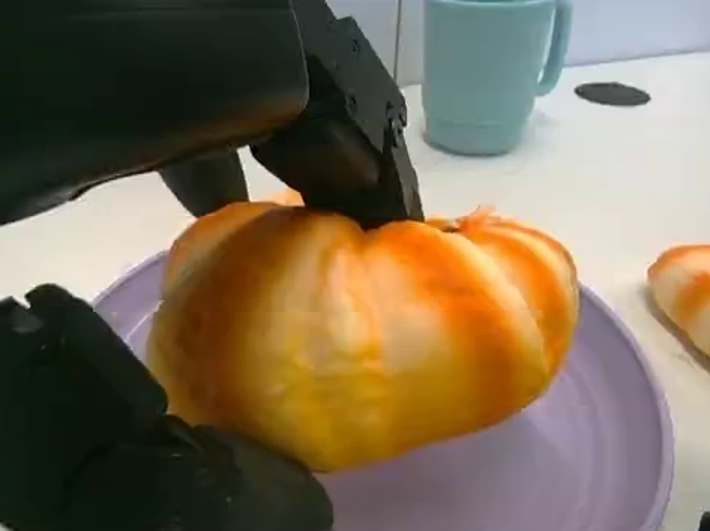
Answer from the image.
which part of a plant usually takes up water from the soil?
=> the roots
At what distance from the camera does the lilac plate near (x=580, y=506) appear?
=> Approx. 18.8 cm.
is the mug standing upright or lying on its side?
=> it's standing upright.
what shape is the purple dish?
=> it's round.
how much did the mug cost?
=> i can't tell what it cost from a photo.
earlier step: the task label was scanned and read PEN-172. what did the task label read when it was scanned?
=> PEN-172
